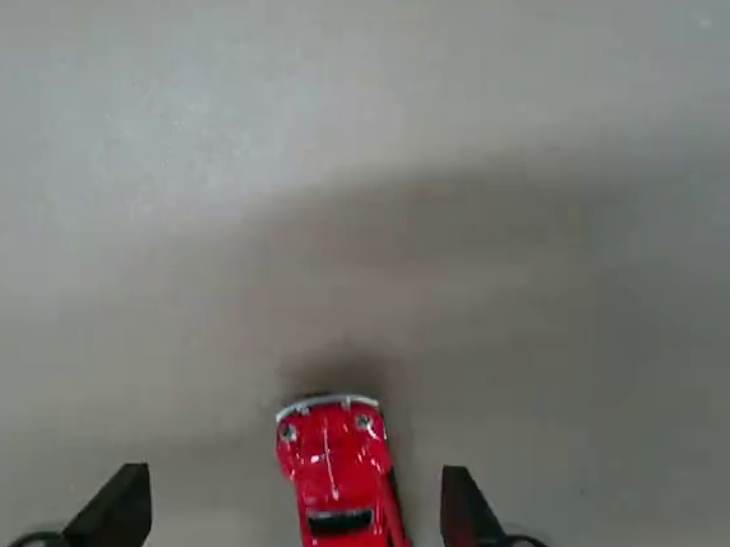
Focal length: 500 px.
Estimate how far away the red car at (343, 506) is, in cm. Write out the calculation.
Physical size ≈ 4.2 cm
Opposite edges: (299, 516), (396, 495)
Apparent size = √((396 - 299)² + (516 - 495)²) = 99 px
Depth = focal length · physical size / apparent size = 500 · 4.2 / 99 = 21.2 cm
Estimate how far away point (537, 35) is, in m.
0.165
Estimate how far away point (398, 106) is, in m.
0.175
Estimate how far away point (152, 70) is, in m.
0.178
